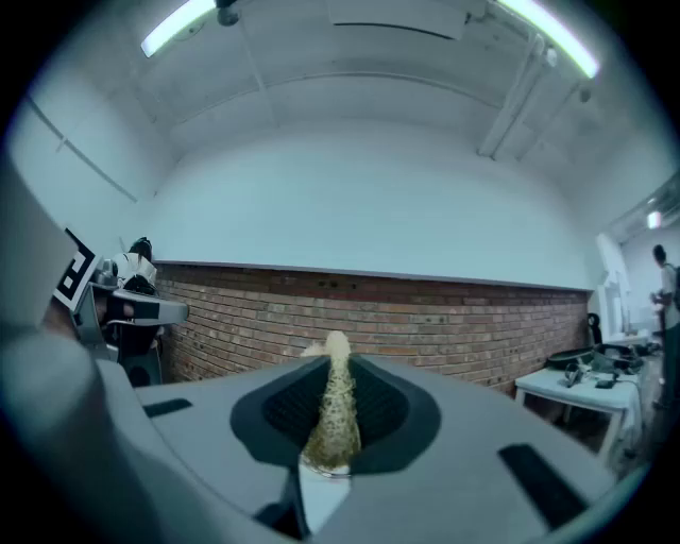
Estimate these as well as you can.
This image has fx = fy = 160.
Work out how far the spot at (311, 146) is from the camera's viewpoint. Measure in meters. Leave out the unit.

1.134

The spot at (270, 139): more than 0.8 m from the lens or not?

Yep.

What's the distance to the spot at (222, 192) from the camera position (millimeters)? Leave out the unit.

1041

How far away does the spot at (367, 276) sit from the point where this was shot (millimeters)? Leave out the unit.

942

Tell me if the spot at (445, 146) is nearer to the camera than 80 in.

Yep.

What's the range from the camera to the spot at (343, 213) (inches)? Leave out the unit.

36.2

